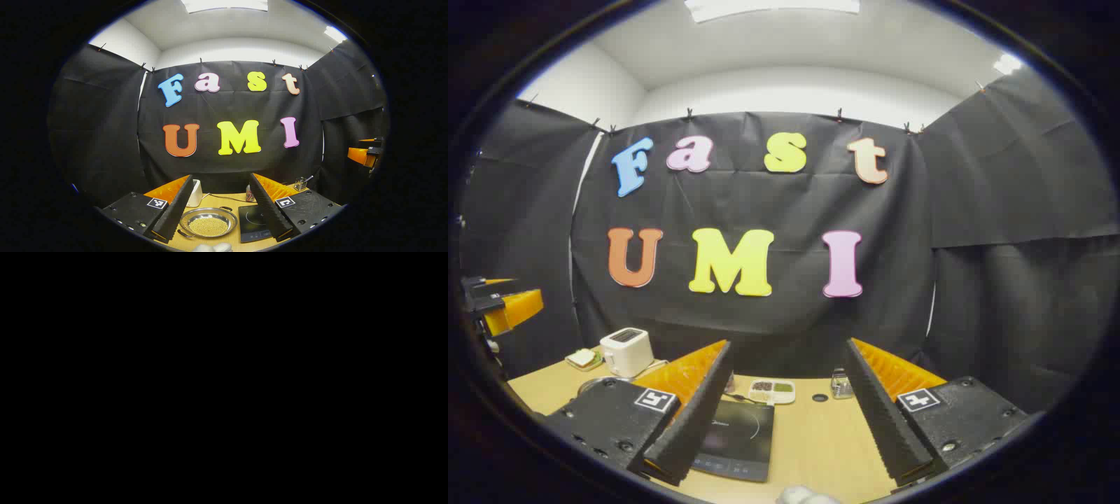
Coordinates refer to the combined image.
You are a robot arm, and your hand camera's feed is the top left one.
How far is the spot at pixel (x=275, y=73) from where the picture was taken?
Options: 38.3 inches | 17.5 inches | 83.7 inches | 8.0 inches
38.3 inches
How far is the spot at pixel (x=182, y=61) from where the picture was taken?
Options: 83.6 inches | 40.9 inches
40.9 inches
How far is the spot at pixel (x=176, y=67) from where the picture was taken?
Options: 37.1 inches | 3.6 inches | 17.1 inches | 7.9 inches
37.1 inches
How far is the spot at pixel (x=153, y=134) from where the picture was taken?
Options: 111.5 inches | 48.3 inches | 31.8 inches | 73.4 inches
31.8 inches
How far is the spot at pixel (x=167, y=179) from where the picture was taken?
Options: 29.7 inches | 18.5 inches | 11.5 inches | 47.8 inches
29.7 inches
